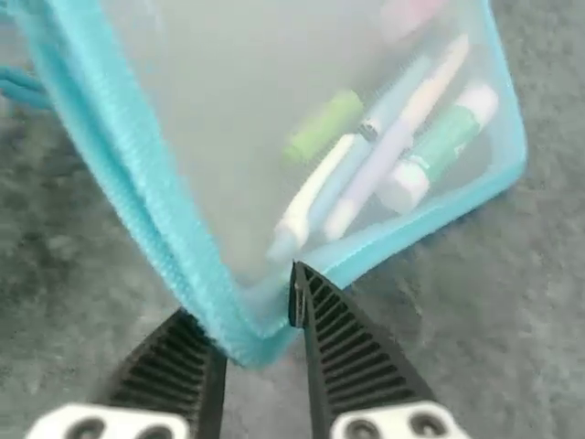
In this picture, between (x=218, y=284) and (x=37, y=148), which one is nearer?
(x=218, y=284)

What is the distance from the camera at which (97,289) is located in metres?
0.177

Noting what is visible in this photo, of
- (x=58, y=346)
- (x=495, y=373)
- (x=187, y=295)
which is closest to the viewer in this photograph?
(x=187, y=295)

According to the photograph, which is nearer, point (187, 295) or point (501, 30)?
point (187, 295)

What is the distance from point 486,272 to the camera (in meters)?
0.208

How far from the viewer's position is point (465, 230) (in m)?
0.208

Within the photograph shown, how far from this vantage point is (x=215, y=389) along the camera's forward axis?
0.094 metres

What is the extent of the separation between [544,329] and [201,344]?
0.187 meters

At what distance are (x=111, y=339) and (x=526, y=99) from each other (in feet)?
0.776

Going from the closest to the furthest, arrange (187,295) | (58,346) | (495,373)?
(187,295), (58,346), (495,373)

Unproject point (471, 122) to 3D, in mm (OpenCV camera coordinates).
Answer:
(90, -51, 217)

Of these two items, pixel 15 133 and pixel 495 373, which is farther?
pixel 495 373

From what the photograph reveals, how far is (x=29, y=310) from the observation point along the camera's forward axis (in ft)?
0.566

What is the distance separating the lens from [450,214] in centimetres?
20.5

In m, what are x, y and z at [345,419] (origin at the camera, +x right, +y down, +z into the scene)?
(0.008, 0.036, 0.076)

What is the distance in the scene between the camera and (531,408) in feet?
0.674

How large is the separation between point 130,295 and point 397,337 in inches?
4.87

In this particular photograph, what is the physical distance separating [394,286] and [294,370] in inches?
2.42

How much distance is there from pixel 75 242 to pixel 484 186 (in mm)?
196

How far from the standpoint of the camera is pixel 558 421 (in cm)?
20.7

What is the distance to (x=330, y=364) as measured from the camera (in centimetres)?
9.3

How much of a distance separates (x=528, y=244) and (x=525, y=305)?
31mm

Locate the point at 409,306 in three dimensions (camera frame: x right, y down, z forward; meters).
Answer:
(0.053, 0.042, 0.200)
